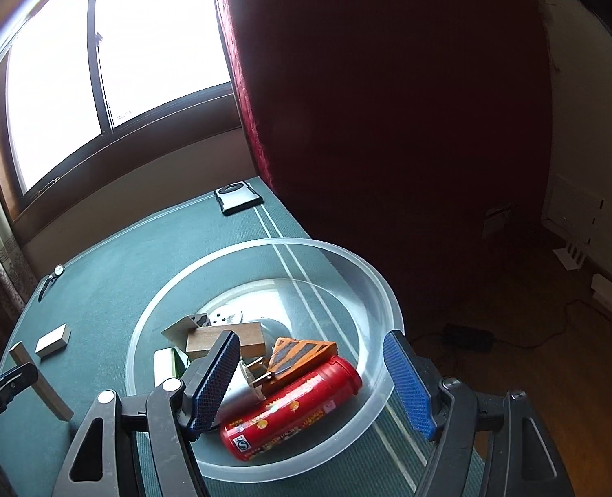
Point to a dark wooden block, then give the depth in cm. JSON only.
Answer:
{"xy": [248, 335], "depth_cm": 17.8}

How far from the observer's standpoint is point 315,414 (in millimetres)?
123

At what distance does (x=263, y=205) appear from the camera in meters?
0.442

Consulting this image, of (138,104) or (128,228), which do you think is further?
(138,104)

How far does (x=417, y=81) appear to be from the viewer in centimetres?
49.6

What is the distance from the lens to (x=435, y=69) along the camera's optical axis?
1.614 feet

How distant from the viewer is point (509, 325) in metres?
0.773

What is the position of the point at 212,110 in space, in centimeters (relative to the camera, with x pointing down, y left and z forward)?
(-40.7, 27.4, 61.9)

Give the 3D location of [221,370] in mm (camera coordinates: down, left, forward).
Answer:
(48, 35, 88)

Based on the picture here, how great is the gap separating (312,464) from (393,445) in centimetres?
6.0

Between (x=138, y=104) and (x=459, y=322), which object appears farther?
(x=459, y=322)

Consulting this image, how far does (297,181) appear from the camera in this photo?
0.526 meters

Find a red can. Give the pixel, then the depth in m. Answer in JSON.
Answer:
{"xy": [291, 404], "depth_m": 0.123}

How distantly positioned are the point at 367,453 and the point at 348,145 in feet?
1.793

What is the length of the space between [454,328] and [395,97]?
851 millimetres

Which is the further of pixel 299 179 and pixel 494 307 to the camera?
pixel 494 307

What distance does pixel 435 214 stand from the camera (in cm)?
70.3

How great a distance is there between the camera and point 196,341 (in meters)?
0.166

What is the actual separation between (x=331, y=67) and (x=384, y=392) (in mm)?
560

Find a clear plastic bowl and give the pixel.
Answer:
(377, 290)
